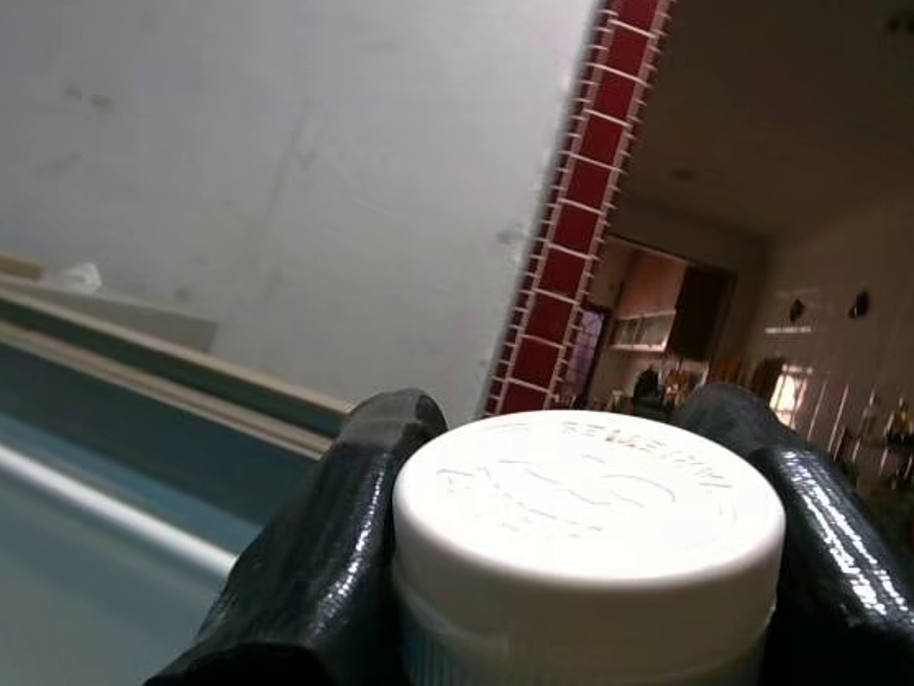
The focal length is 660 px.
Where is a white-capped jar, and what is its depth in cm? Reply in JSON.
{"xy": [589, 583], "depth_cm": 5.2}
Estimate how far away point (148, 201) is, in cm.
88.4
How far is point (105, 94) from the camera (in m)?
0.88
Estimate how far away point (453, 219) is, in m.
0.90
